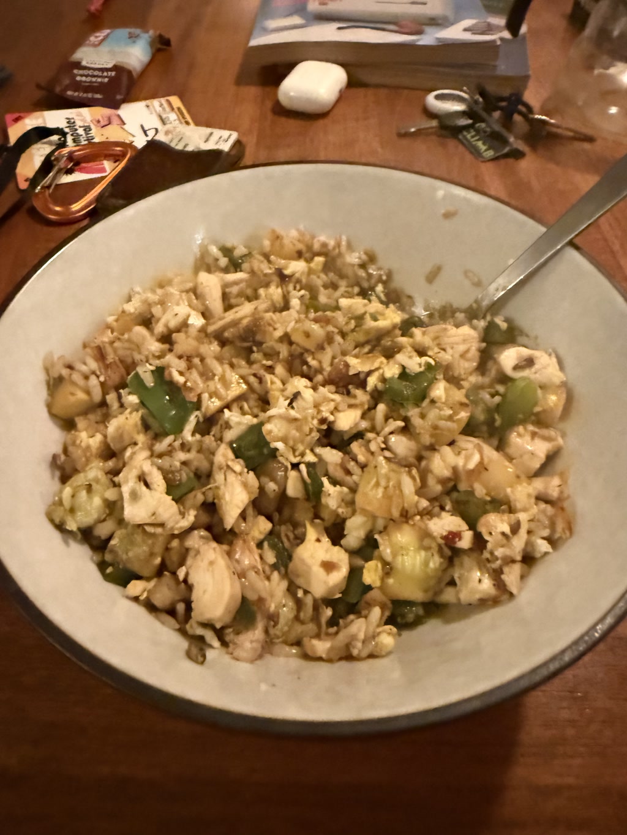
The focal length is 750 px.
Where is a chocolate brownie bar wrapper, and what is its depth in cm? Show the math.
Location: (105, 66)
Opposite edges: (59, 94), (160, 34)
Size in pixels = sqrt((160 - 59)^2 + (94 - 34)^2) = 117 px
Physical size ≈ 9.8 cm
Distance = focal length * physical size / size in pixels = 750 * 9.8 / 117 = 62.8 cm
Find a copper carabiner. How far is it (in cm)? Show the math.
Location: (66, 164)
Opposite edges: (40, 213), (128, 142)
Size in pixels = sqrt((128 - 40)^2 + (213 - 142)^2) = 113 px
Physical size ≈ 8.1 cm
Distance = focal length * physical size / size in pixels = 750 * 8.1 / 113 = 53.8 cm
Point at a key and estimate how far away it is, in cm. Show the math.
Location: (438, 123)
Opposite edges: (397, 132), (470, 118)
Size in pixels = sqrt((470 - 397)^2 + (132 - 118)^2) = 74 px
Physical size ≈ 5.7 cm
Distance = focal length * physical size / size in pixels = 750 * 5.7 / 74 = 57.8 cm
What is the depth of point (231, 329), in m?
0.442
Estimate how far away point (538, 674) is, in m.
0.308
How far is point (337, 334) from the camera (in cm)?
44.5
